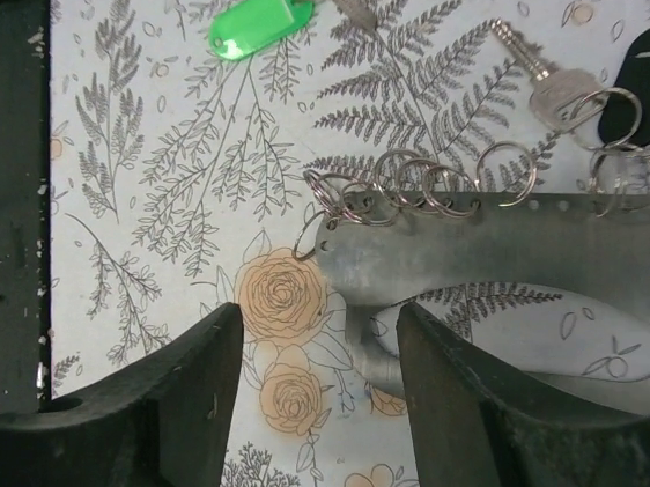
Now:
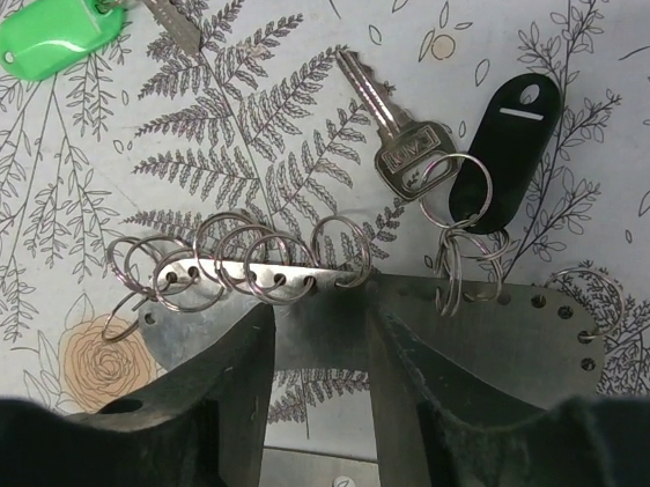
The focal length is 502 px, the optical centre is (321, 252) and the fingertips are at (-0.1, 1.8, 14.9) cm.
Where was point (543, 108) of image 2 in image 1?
out of view
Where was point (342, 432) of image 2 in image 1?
[506, 345]
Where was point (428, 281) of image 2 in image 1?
[584, 197]
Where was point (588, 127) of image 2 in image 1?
out of view
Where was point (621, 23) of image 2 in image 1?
out of view
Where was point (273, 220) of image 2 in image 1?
[438, 158]
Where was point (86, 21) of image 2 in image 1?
[283, 13]
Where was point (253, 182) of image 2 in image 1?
[420, 128]
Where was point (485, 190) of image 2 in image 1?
[633, 113]
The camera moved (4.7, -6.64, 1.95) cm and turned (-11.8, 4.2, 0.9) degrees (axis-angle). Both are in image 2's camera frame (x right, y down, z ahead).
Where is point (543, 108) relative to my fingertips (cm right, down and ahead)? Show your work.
Match in image 1: out of view, so can't triangulate
Depth by eye ≈ 14.0 cm
Right of the camera = (x - centre x) · depth / focal length = (543 - 321) · 14.0 / 502 = 6.2 cm
Down from the camera = (y - centre y) · depth / focal length = (108 - 252) · 14.0 / 502 = -4.0 cm
From the fingertips = (right, down, depth) - fingertips = (6.2, -4.0, 14.0) - (-0.1, 1.8, 14.9) = (6.3, -5.8, -0.9) cm
Between the fingers? no
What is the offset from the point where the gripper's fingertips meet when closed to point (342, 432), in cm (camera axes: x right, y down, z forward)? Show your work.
Match in image 1: (506, 345)
Lens distortion: small
With the camera's turn undone = (506, 345) rotated by (11.8, -4.2, -0.9) degrees = (463, 237)
Shift in y = 237 - 432 = -195 px
Pixels from centre = 237 - 252 = -15 px
Depth = (focal length · move down - pixels from centre · move ahead) / shift = (502 · (-6.64) - (-15) · 1.95) / (-195) = (-3333.28 - (-29.25)) / (-195) = -3304.03 / (-195) = 16.9 cm
Right of the camera = (x - centre x) · depth / focal length = (342 - 321) · 16.9 / 502 = 0.7 cm
Down from the camera = (y - centre y) · depth / focal length = (432 - 252) · 16.9 / 502 = 6.1 cm
From the fingertips = (right, down, depth) - fingertips = (0.7, 6.1, 16.9) - (-0.1, 1.8, 14.9) = (0.8, 4.3, 2.0) cm
Between the fingers? no
